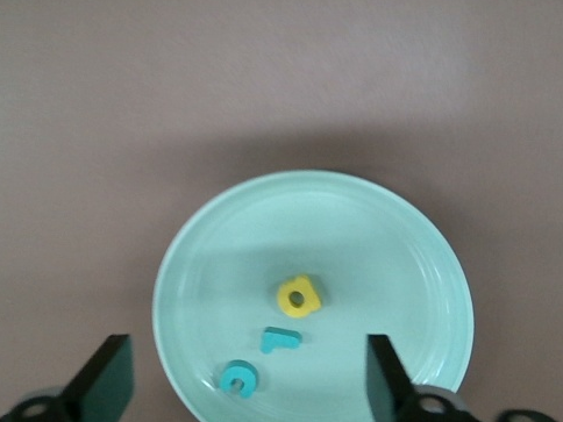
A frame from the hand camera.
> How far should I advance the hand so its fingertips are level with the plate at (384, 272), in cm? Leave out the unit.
11.7
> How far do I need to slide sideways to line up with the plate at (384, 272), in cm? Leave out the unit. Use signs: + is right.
7.7
